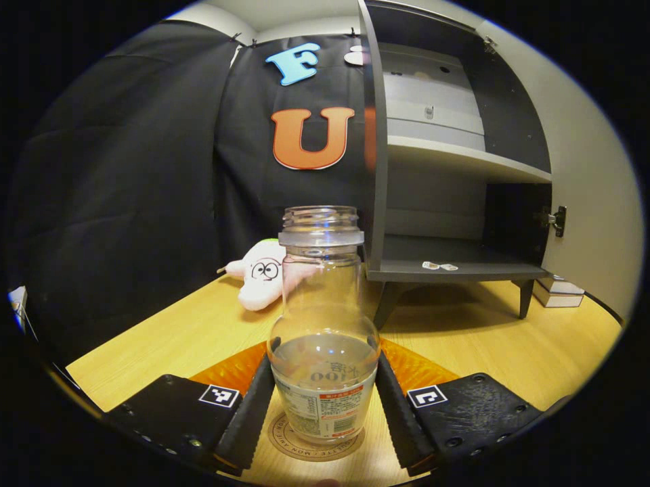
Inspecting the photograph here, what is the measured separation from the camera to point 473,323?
1.042ft

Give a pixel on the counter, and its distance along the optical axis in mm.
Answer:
(495, 344), 245 mm

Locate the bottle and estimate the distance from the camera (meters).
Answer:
[321,352], 0.089 meters

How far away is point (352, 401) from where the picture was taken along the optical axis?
0.283ft

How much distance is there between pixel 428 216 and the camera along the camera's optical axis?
1.643 ft

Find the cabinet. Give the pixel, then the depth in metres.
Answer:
(440, 203), 0.485 metres

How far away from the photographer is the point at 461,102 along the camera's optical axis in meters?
0.429

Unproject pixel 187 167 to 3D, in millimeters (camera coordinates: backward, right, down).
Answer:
(-651, -519, -327)

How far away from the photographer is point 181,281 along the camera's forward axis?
27.29 inches

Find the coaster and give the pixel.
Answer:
[315, 443]

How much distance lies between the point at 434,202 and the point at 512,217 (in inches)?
8.32

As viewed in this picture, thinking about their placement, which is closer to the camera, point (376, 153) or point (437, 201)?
point (376, 153)

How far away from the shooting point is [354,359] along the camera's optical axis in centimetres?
8.9

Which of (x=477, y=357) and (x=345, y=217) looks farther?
(x=477, y=357)

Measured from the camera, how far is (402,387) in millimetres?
80

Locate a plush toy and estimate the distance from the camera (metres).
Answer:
(262, 272), 0.443 metres

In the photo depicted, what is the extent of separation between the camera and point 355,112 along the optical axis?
659mm

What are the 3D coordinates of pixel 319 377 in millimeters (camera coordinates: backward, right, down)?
(-84, -3, 71)

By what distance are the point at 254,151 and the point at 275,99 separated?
28.8 centimetres

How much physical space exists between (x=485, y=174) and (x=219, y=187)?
901mm

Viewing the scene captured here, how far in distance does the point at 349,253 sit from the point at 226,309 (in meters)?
0.413

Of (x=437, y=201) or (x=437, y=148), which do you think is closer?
(x=437, y=148)
